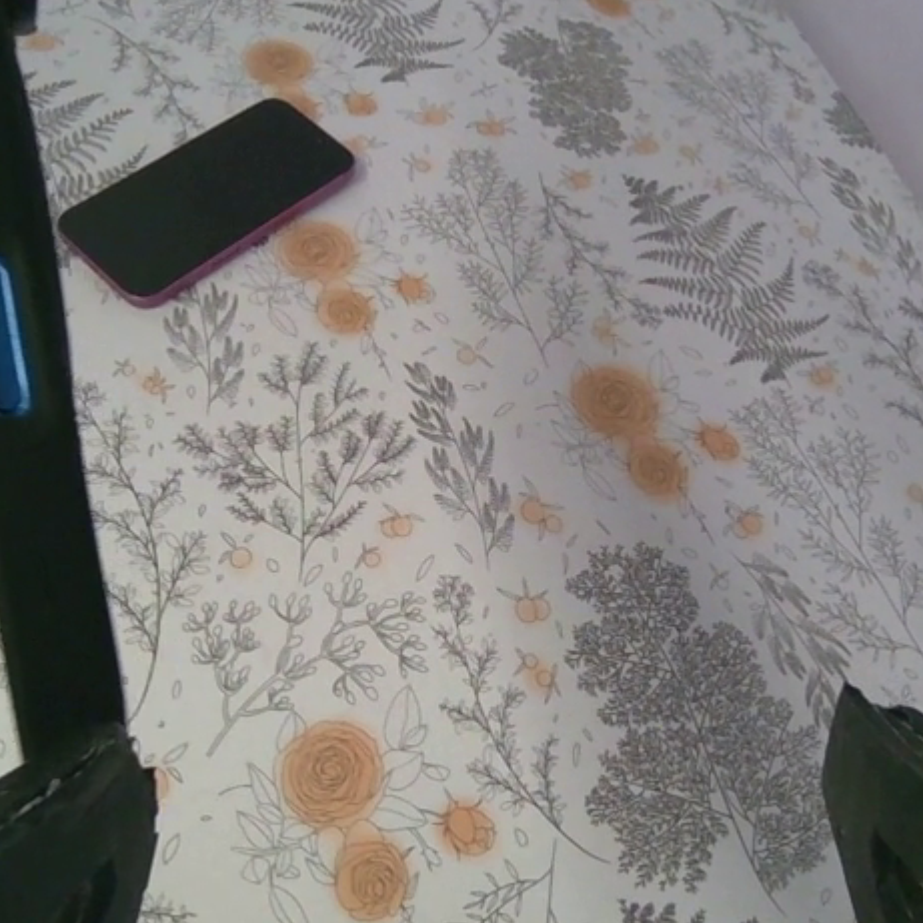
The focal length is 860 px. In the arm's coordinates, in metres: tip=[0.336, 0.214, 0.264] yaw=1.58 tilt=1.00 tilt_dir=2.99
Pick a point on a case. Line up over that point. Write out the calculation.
Case: at (207, 197)
Where the gripper would land: (350, 904)
Error right in the picture ~ -0.105 m
Error up in the picture ~ 0.320 m
Picture right, in the arm's axes = (cos(yaw), sin(yaw)) = (cos(1.58), sin(1.58)) = (-0.009, 1.000)
Picture up, in the arm's axes = (-sin(yaw), cos(yaw)) = (-1.000, -0.009)
Move = error right * picture right + error up * picture up = -0.105 * (-0.009, 1.000) + 0.320 * (-1.000, -0.009) = (-0.319, -0.108) m
Goal = tip + move = (0.336, 0.214) + (-0.319, -0.108) = (0.017, 0.106) m
Distance to move = sqrt((-0.319)**2 + (-0.108)**2) = 0.337 m
Lined up already (within 0.02 m)? 0.337 >= 0.02, so no
